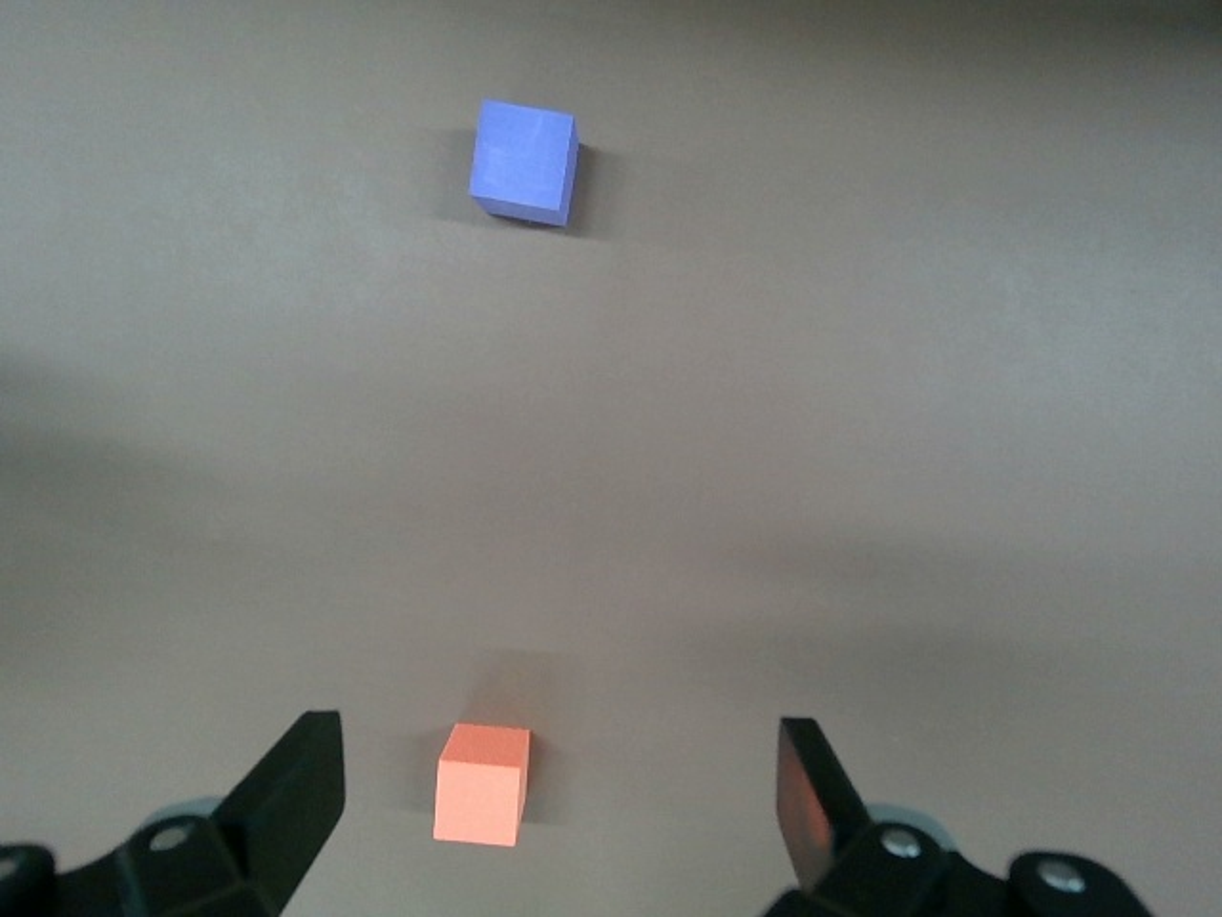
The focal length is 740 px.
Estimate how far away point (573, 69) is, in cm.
52.1
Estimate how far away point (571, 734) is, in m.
0.593
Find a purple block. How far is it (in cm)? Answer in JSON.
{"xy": [524, 163], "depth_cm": 46.9}
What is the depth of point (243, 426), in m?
0.557
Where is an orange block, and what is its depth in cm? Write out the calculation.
Location: (480, 786)
Edge pixels: (435, 780), (527, 788)
Size in the image = √((527 - 435)² + (788 - 780)²) = 92 px
Real size ≈ 6.7 cm
Depth = focal length · real size / size in the image = 740 · 6.7 / 92 = 53.9 cm
